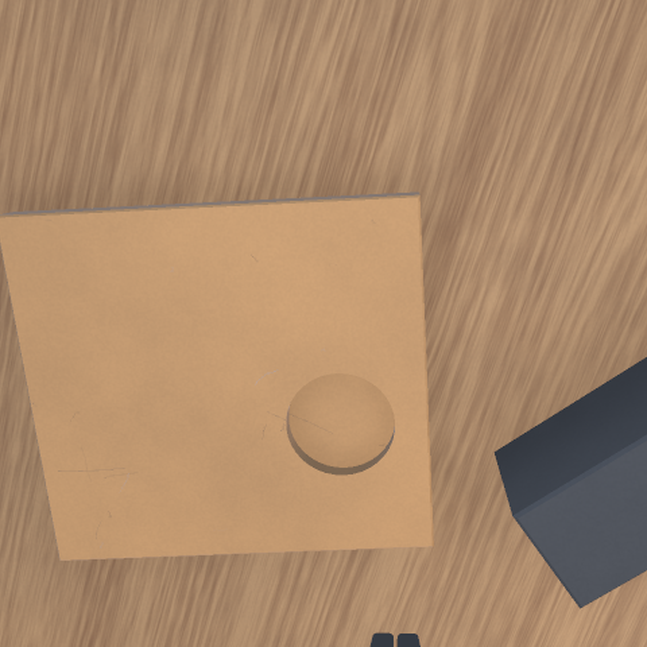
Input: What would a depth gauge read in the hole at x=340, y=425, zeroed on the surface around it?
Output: 0.4 centimeters
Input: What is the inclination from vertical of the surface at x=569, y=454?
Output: 0 degrees
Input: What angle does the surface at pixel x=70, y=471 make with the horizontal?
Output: 0 degrees
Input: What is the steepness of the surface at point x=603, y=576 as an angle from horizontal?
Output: 0 degrees
